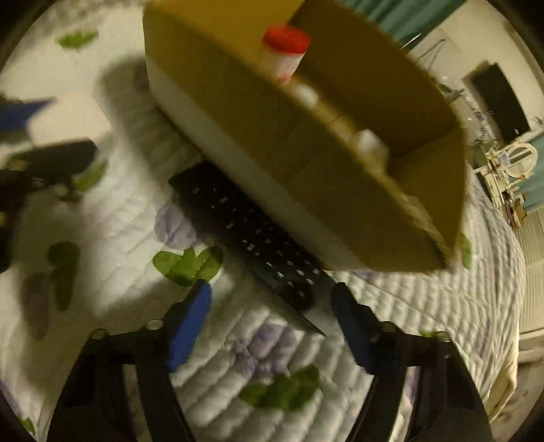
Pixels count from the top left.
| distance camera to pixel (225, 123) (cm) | 8.9 |
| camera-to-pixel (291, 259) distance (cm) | 13.7 |
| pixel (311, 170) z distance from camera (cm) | 8.0 |
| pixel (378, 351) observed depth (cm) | 6.2 |
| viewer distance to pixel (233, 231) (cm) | 13.2 |
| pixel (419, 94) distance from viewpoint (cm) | 14.2 |
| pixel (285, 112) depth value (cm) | 6.6 |
